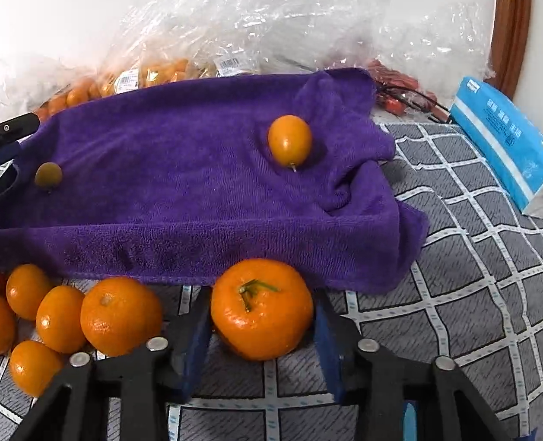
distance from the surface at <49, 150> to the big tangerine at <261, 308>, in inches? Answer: 11.8 in
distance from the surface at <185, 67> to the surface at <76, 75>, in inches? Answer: 8.4 in
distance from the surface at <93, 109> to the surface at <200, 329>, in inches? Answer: 11.5 in
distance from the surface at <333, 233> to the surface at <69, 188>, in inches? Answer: 8.5 in
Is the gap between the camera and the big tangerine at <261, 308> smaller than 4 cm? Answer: No.
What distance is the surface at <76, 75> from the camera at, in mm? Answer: Depth: 308 mm.
